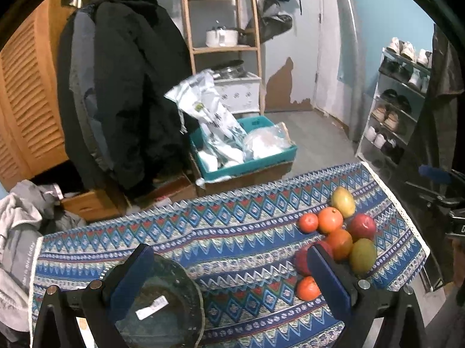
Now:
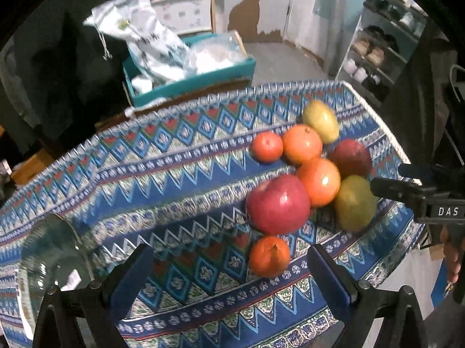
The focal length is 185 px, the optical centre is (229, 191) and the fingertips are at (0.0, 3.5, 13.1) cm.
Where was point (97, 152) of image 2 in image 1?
[189, 214]
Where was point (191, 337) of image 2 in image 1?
[259, 338]
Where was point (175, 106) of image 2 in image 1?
[247, 190]
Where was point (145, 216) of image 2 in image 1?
[232, 263]
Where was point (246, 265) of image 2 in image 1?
[294, 294]
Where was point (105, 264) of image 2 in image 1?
[203, 291]
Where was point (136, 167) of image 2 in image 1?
[222, 230]
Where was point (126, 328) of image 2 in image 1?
[213, 333]
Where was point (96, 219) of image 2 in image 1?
[191, 262]
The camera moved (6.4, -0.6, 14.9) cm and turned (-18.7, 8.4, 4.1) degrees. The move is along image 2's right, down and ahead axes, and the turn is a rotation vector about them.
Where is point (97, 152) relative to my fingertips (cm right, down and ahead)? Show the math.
In image 1: (189, 214)
Lens distortion: too large to triangulate
Estimated depth ≈ 23.2 cm
Right of the camera ≈ -20.9 cm
Down from the camera ≈ -6.2 cm
Offset = (right, down, depth) - fingertips = (-20.9, -6.2, 23.2) - (0.0, 3.5, 13.1) = (-20.9, -9.7, 10.1) cm
Between the fingers? no
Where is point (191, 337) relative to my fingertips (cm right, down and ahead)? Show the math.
In image 1: (259, 338)
Lens distortion: too large to triangulate
Estimated depth ≈ 15.2 cm
Right of the camera ≈ -4.1 cm
Down from the camera ≈ 16.0 cm
Offset = (right, down, depth) - fingertips = (-4.1, 16.0, 15.2) - (0.0, 3.5, 13.1) = (-4.1, 12.5, 2.1) cm
Between the fingers? no
